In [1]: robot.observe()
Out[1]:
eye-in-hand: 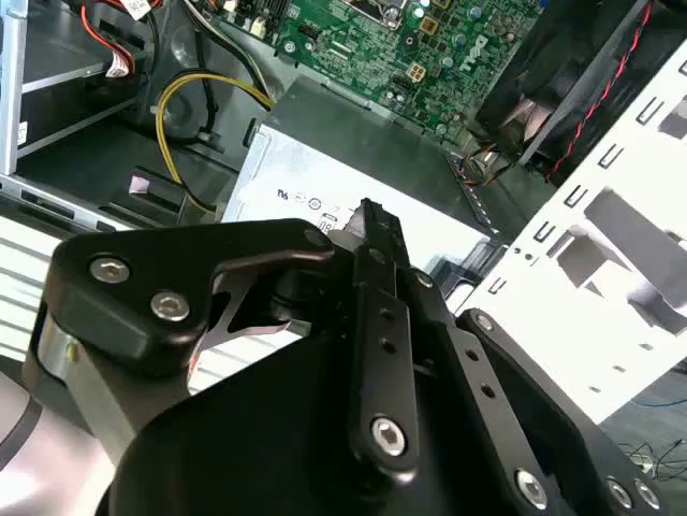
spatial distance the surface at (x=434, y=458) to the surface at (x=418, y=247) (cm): 16.6
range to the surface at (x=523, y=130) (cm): 23.6
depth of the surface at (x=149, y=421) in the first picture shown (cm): 6.1
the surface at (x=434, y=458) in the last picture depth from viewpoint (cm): 7.4
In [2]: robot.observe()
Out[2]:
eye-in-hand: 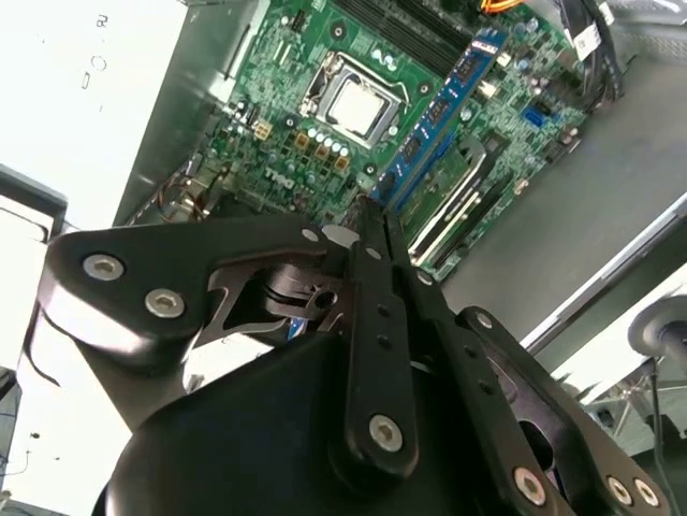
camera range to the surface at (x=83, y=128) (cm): 19.8
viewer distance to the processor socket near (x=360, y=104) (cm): 32.0
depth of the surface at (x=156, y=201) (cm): 28.9
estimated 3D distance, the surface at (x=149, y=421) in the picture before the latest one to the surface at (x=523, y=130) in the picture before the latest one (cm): 23.7
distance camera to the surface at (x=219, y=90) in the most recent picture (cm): 32.5
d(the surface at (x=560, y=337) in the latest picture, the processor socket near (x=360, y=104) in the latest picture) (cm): 21.0
